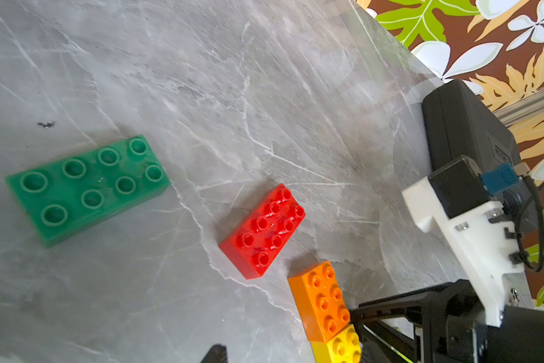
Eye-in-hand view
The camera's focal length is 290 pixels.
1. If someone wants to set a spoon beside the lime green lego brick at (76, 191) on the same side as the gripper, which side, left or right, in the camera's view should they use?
right
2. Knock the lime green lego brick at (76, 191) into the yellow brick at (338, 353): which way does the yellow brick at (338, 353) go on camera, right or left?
right
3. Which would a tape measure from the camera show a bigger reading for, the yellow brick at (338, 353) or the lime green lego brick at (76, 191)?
the yellow brick
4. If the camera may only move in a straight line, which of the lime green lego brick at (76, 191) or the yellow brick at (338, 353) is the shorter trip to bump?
the lime green lego brick
